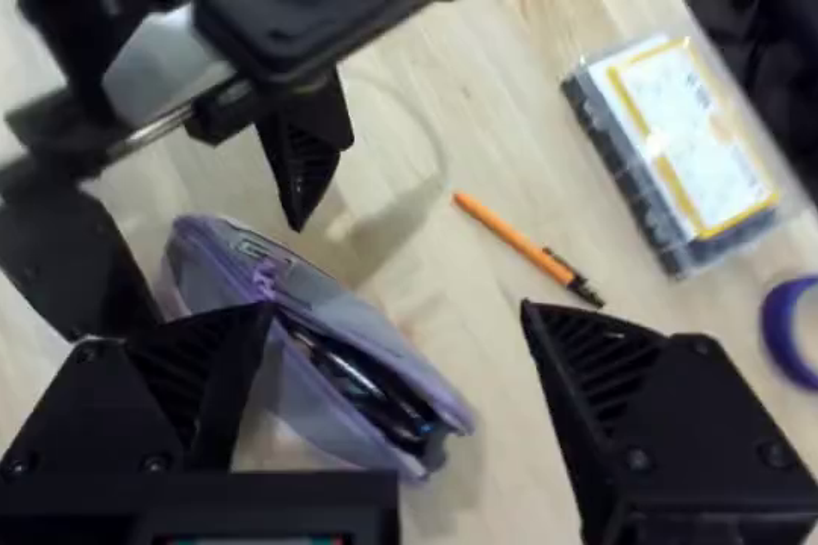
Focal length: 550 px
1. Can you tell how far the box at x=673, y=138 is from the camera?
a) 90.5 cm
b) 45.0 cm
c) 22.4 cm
b) 45.0 cm
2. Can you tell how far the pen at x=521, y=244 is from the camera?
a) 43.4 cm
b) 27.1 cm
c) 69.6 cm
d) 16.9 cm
a) 43.4 cm
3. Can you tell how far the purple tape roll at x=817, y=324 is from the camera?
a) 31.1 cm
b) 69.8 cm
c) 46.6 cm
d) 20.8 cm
c) 46.6 cm
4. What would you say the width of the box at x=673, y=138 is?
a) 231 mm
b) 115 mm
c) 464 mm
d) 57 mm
b) 115 mm
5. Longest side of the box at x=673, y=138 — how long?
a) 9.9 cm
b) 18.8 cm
b) 18.8 cm
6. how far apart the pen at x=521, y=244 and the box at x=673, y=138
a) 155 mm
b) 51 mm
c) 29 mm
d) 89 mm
a) 155 mm
